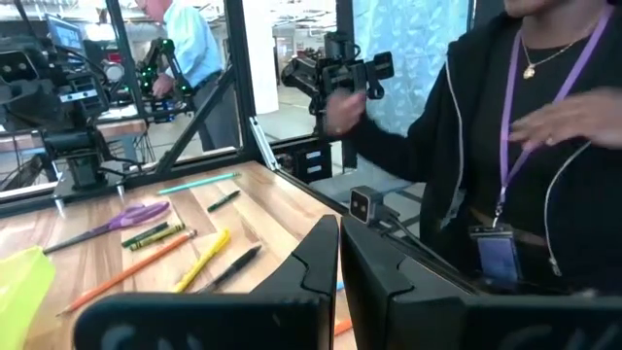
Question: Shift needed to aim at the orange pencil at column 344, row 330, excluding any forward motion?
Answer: About 0.7 inches right and 7.1 inches down.

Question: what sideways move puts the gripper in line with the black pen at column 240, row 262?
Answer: 4.1 inches left, approximately.

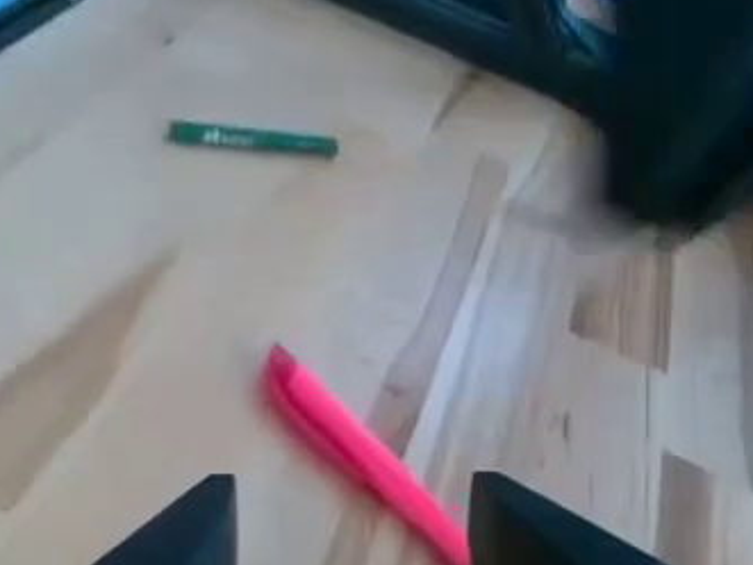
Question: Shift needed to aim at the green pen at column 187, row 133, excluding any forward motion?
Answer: About 2.1 inches left and 1.6 inches up.

